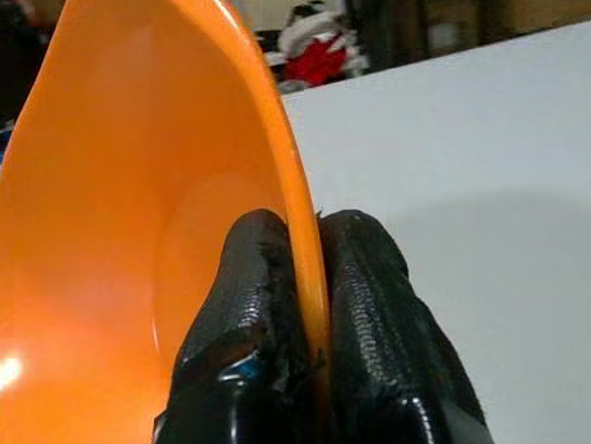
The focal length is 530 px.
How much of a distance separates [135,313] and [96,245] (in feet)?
0.095

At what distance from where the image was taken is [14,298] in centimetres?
19.7

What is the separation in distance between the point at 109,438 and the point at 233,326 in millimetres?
150

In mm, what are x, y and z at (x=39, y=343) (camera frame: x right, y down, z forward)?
(-97, 46, 197)

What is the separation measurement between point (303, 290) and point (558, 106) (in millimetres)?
393

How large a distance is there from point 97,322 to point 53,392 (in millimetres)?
29

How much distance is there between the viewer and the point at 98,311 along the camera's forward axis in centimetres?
19.5

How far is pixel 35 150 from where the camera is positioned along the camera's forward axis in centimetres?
17.2

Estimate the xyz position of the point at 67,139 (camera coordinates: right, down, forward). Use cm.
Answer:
(-7.6, -2.7, 16.8)

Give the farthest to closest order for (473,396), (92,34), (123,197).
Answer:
1. (123,197)
2. (92,34)
3. (473,396)

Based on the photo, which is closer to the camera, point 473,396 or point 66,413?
point 473,396

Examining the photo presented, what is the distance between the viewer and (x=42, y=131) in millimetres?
167

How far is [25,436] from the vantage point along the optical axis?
18.6 cm

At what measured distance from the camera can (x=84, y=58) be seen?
14.1cm

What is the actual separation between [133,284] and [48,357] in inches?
1.75

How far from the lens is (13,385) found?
192mm

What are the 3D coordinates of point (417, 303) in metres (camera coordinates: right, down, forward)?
(0.016, 0.010, 0.069)

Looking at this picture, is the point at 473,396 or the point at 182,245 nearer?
the point at 473,396

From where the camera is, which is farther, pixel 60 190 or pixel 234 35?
pixel 60 190

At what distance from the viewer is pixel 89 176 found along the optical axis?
17.7 centimetres

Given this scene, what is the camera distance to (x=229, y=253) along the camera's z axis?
78 millimetres

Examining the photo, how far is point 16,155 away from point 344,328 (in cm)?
15.2

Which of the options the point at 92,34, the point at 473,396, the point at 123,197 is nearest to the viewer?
the point at 473,396
